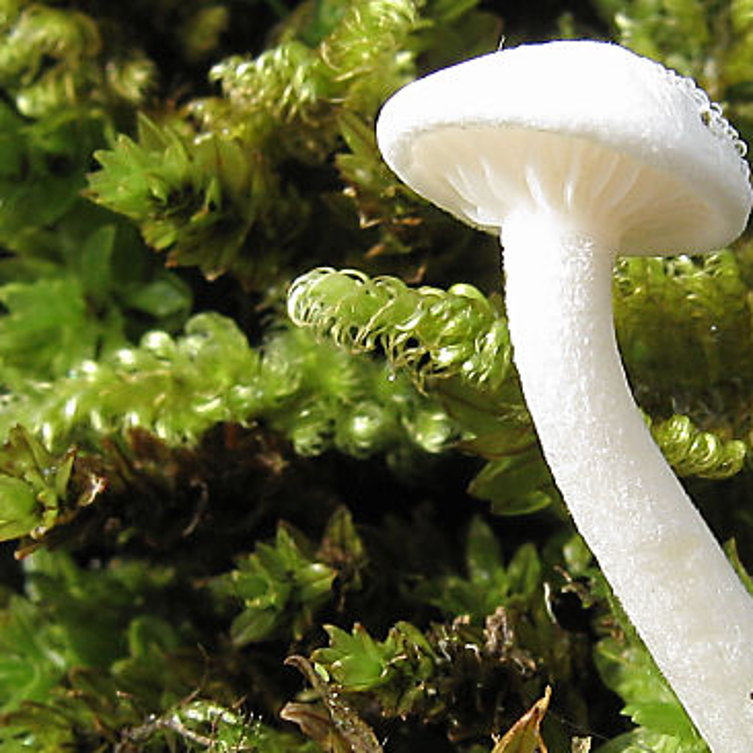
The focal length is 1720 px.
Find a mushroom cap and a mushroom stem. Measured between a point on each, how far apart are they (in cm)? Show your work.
Mushroom cap: at (575, 145), depth ≈ 4.8 cm
Mushroom stem: at (667, 550), depth ≈ 5.1 cm
Gap in the image plane ≈ 1.2 cm
Depth gap = 5.1 - 4.8 = 0.3 cm
Distance = sqrt(gap in the image plane^2 + depth gap^2) = sqrt(1.2^2 + 0.3^2) = 1.2 cm
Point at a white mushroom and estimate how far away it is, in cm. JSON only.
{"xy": [618, 486], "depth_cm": 5.2}
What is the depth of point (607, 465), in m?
0.052
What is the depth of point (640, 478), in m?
0.052
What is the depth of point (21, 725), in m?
0.059
